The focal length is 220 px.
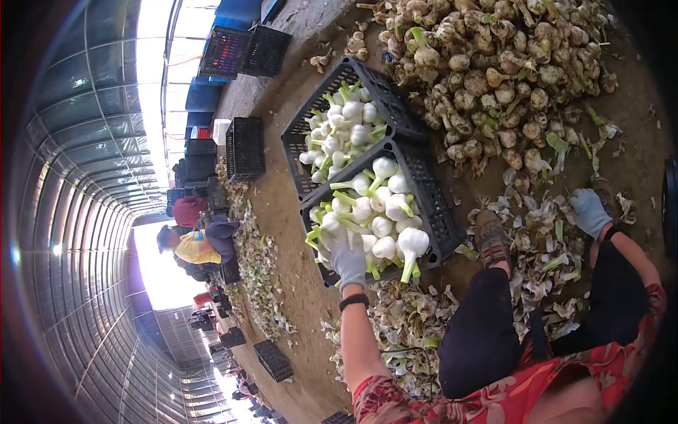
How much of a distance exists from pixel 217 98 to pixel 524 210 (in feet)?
11.382

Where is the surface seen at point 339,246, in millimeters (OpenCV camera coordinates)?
(-21, 96, 537)

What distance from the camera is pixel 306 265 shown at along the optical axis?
1.171m

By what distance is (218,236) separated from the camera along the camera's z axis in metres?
1.660

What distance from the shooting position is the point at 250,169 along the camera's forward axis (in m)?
1.454

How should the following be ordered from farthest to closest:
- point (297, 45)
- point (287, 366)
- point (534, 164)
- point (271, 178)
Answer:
1. point (287, 366)
2. point (271, 178)
3. point (297, 45)
4. point (534, 164)

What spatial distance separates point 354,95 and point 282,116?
2.580ft

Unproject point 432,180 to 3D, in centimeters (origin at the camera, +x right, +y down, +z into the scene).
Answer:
(22.5, -7.4, 54.6)

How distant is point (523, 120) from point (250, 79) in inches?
69.16

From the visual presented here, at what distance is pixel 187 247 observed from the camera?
1.530 meters

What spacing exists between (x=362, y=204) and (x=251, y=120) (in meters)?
1.314

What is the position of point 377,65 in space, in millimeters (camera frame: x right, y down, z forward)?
(106, -514, 662)

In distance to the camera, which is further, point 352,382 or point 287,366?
point 287,366

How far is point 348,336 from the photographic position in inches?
14.70

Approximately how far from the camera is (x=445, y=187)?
60.2 centimetres

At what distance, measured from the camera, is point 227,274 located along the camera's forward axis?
2352 mm

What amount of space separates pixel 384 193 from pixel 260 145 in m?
1.232

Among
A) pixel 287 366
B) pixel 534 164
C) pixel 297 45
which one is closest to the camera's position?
pixel 534 164

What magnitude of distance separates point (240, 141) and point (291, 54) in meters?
0.744

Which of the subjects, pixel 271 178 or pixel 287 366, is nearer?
pixel 271 178

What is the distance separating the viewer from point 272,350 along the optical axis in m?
1.792

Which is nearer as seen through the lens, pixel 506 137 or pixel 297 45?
pixel 506 137

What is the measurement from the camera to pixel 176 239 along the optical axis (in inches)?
60.43
